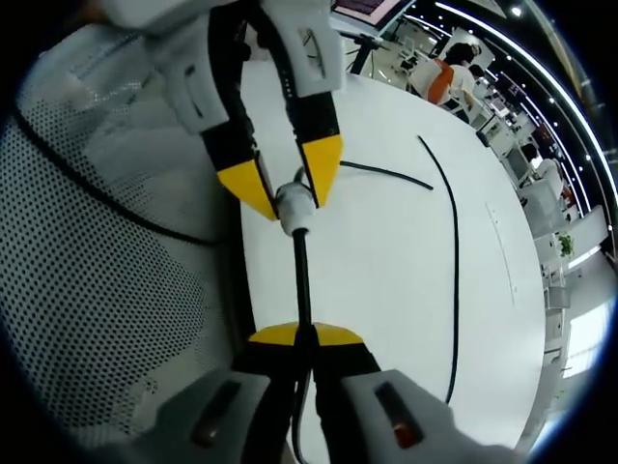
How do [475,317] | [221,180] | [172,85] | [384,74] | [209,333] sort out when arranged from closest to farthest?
[172,85], [221,180], [209,333], [475,317], [384,74]

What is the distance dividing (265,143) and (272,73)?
24.8 centimetres

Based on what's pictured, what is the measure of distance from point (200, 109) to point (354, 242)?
0.645 ft

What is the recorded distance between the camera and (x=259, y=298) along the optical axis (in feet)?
0.579

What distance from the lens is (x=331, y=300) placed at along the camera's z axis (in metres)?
0.194

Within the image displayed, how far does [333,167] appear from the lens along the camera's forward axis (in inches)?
4.10

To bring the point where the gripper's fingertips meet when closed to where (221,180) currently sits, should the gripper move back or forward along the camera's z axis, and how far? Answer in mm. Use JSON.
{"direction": "back", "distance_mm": 27}

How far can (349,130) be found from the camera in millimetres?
309

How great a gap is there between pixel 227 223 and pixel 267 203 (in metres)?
0.107

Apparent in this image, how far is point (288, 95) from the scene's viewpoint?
79 millimetres

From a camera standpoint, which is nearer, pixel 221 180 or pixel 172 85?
pixel 172 85

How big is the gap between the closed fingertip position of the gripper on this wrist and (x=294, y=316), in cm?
5.8

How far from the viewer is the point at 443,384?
0.595 feet

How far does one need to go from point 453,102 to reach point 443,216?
2.594 m

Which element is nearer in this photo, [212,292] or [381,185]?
[212,292]

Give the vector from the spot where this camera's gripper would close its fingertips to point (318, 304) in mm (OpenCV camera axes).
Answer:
(4, 6, 63)

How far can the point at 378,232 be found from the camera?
0.789ft

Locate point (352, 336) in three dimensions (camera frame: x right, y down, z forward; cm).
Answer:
(2.1, 5.0, 9.0)

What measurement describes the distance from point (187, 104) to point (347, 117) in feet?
1.069

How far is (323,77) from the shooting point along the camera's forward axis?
7.2 cm

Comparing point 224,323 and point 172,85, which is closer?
point 172,85

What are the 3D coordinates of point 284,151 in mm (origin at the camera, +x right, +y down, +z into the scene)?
(-33, -110, 252)

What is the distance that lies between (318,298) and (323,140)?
146mm

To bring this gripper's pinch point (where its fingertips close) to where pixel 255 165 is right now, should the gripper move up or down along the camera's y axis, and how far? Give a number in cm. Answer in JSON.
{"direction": "up", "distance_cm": 9.7}

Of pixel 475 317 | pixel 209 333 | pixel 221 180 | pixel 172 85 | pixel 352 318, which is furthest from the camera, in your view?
pixel 475 317

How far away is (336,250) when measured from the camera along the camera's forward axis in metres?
0.216

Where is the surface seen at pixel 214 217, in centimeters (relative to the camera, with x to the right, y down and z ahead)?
(-9.9, -1.8, 19.7)
